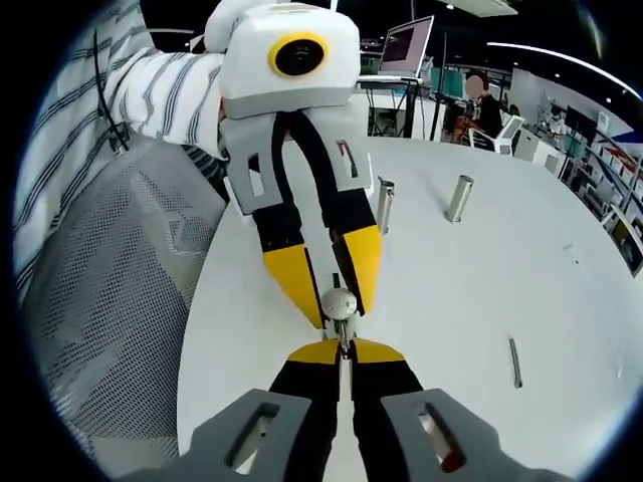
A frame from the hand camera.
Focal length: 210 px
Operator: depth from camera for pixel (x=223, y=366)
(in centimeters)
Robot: 13.6cm
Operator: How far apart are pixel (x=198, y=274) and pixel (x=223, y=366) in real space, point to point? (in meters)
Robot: 0.138m
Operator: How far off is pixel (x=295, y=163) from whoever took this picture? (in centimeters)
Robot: 38.7cm
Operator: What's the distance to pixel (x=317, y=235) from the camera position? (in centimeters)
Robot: 24.1cm
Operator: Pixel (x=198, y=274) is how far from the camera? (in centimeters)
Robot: 22.8cm
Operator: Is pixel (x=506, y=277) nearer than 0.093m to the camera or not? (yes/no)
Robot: no
